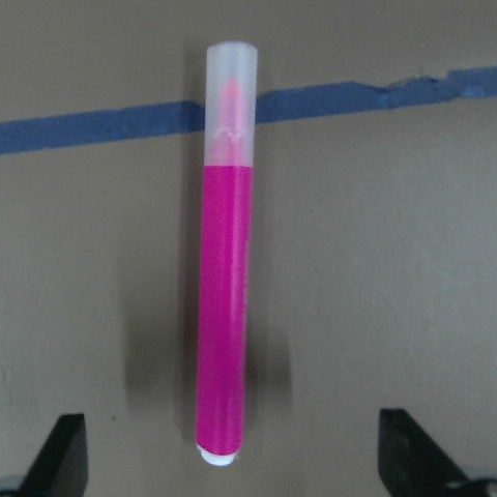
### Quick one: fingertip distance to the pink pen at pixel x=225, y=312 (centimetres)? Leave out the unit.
3.9

